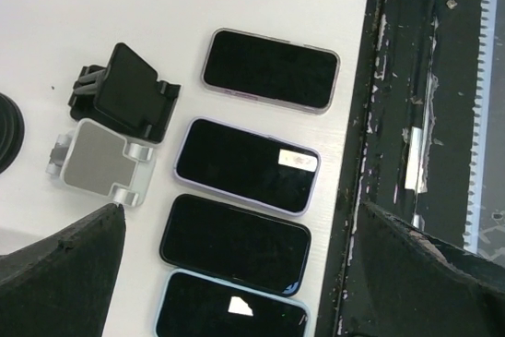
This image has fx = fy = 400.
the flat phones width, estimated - 7 cm
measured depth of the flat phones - 42 cm
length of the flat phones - 15 cm
